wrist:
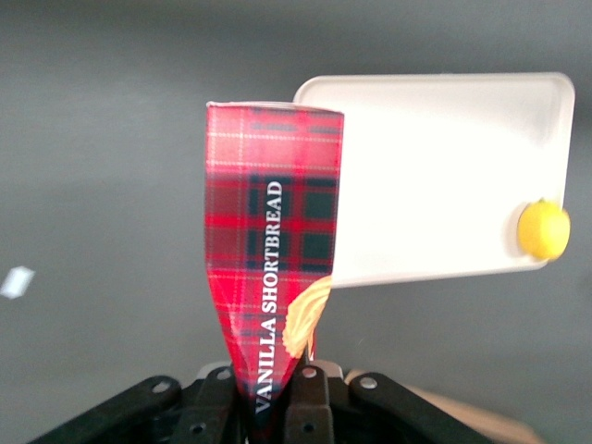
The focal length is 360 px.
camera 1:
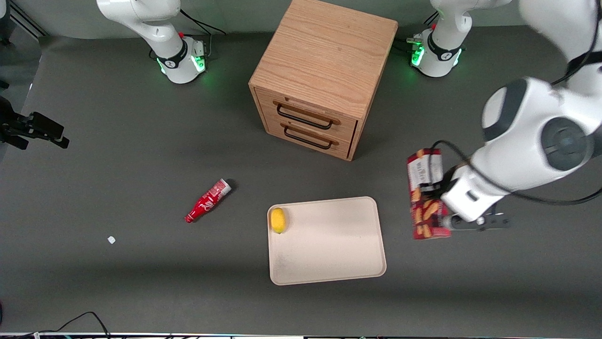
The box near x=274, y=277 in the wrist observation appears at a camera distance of 4.1 inches.
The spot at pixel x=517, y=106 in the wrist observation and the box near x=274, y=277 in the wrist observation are 20.3 inches apart.
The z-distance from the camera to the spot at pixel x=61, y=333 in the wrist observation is 17.7 inches.
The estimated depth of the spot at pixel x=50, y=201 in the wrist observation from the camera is 16.5 inches.
